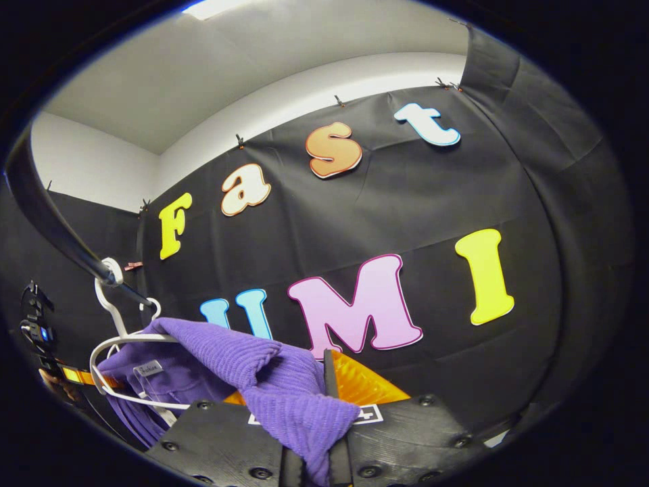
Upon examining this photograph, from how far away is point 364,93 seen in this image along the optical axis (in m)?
0.851

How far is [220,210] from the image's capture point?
0.808m

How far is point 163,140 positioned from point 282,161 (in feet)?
6.776

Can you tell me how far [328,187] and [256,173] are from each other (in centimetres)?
33.1

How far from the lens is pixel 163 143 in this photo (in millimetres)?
1668

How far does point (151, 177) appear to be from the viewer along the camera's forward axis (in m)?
1.616

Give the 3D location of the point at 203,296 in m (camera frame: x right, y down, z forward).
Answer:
(-0.480, 0.238, 0.734)

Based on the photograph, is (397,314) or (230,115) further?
(230,115)

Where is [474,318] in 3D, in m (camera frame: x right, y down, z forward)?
(0.422, 0.232, 0.459)

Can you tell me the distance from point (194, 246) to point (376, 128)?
0.922 metres

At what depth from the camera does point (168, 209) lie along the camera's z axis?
0.912 meters

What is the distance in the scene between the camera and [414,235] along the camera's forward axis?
1.880 ft

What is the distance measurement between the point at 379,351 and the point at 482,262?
40.6cm

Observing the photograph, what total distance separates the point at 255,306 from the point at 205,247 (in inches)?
14.04

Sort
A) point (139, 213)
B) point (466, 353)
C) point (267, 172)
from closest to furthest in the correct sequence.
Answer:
point (466, 353) < point (267, 172) < point (139, 213)

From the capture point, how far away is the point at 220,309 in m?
0.697

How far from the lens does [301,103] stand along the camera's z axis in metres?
1.364

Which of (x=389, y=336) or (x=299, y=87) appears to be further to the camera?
(x=299, y=87)

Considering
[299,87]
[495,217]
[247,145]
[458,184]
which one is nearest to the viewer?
[495,217]

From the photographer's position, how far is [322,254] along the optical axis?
640 millimetres

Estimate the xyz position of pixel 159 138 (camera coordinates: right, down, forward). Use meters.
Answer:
(-1.797, -1.352, 1.568)

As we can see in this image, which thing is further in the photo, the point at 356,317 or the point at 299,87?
the point at 299,87

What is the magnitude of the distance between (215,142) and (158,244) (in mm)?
1217
